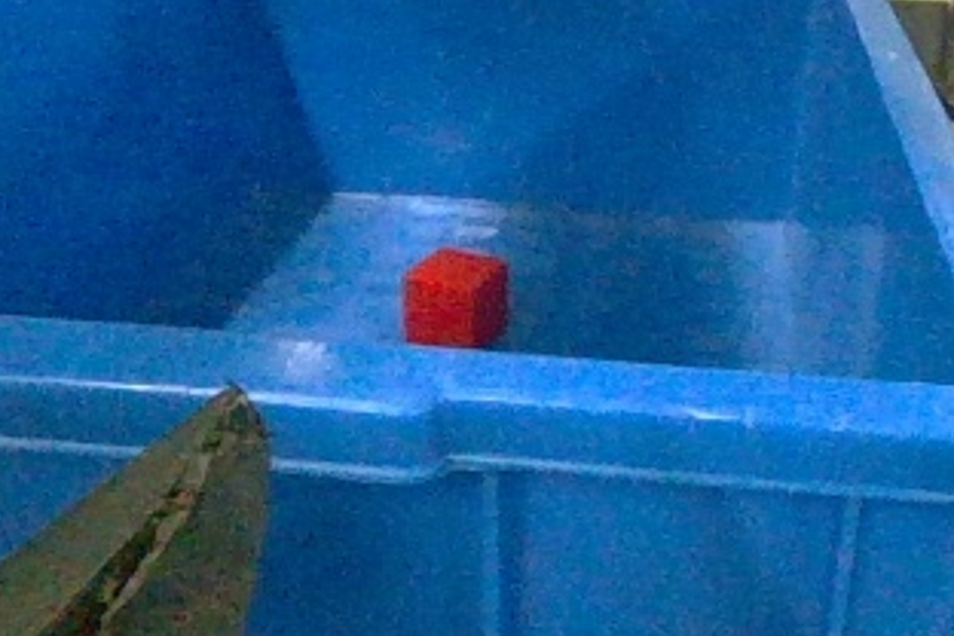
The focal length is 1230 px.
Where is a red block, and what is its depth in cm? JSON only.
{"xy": [460, 288], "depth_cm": 53.9}
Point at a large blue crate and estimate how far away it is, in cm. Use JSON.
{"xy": [661, 542], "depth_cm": 22.6}
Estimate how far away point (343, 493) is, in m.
0.223
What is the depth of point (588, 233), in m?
0.684
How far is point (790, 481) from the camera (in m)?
0.212
